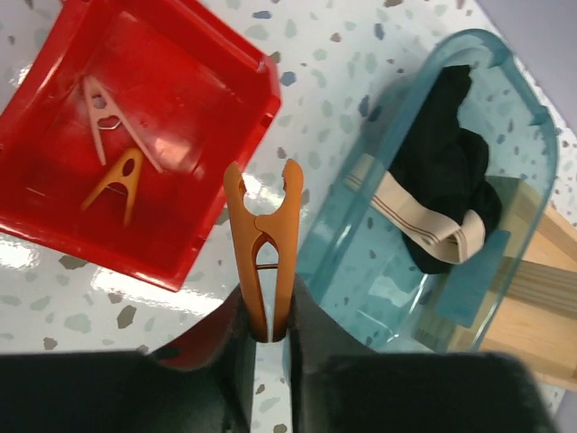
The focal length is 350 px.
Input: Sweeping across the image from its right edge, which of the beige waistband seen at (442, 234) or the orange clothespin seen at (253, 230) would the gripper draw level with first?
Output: the beige waistband
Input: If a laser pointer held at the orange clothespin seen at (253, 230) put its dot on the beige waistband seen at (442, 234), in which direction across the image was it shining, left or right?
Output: right
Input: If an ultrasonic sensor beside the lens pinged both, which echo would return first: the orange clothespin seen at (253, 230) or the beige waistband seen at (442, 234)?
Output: the orange clothespin
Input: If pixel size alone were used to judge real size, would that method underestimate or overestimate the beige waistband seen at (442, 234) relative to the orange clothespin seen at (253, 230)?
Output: underestimate
